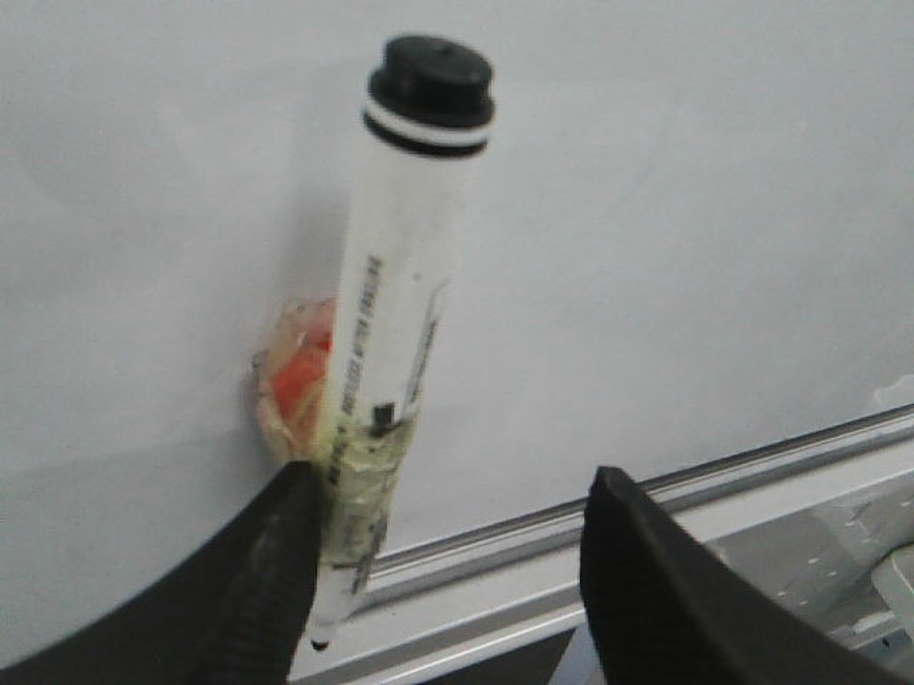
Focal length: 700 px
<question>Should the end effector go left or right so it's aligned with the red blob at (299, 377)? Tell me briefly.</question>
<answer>The red blob at (299, 377) lies to the gripper's left.</answer>
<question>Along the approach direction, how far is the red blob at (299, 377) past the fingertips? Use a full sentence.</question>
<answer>Moving straight along its axis, the tool tip reaches the level of the red blob at (299, 377) after 1.4 cm.</answer>
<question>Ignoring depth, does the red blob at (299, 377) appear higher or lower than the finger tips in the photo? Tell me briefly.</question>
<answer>In the photo, the red blob at (299, 377) appears higher than the finger tips.</answer>
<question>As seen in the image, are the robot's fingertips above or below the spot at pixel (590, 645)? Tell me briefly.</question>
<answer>The robot's fingertips appear above the spot at pixel (590, 645) in the image.</answer>
